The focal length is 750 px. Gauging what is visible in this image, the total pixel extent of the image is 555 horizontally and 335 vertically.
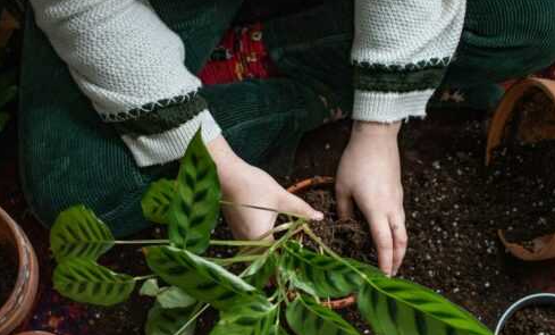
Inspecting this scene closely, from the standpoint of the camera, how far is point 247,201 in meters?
1.08

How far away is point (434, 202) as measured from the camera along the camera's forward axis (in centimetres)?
133

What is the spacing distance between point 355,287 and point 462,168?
0.63 meters

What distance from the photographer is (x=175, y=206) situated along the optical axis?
829mm

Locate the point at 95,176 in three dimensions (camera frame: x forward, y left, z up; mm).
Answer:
(1161, 281, -14)

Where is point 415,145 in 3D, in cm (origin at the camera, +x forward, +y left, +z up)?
(141, -26, 4)

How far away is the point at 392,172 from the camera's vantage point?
114 cm

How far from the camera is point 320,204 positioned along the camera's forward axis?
1.18 metres

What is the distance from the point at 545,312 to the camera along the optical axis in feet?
4.11

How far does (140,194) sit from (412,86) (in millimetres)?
456

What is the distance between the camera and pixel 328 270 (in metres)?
0.83

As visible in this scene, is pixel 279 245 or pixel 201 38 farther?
pixel 201 38

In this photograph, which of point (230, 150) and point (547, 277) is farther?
point (547, 277)

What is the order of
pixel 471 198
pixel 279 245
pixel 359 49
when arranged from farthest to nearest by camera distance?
pixel 471 198, pixel 359 49, pixel 279 245

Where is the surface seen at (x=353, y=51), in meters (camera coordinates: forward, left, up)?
(1.12, -0.11, 0.17)

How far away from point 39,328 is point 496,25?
0.96m

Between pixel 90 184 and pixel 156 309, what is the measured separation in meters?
0.25

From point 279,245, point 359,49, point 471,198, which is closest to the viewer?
point 279,245

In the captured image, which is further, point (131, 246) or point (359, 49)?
point (131, 246)

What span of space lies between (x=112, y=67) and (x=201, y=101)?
0.13m

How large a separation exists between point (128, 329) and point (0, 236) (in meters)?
0.28

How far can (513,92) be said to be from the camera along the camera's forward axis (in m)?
1.26

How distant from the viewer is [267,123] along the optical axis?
1.25 meters
